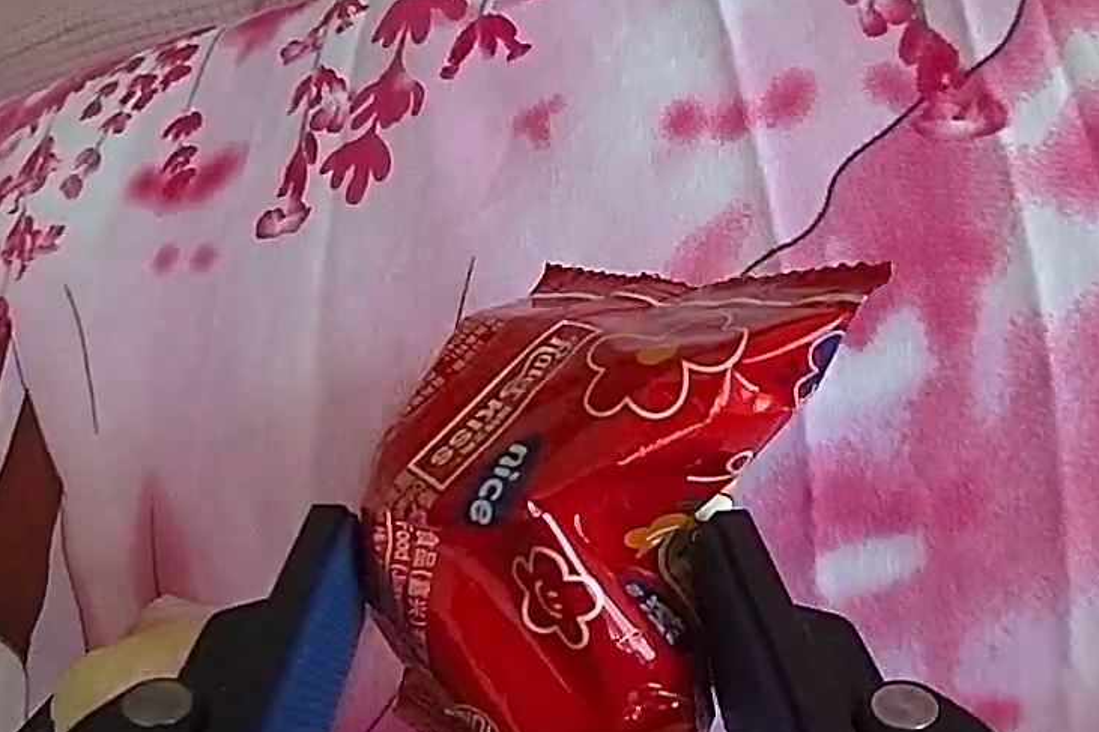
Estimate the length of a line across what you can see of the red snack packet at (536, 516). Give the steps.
True size ≈ 4.0 cm
Opposite edges: (376, 455), (691, 575)
Apparent size = √((691 − 376)² + (575 − 455)²) = 337 px
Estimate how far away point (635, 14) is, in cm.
20.5
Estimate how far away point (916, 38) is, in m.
0.169
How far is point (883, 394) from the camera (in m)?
0.155
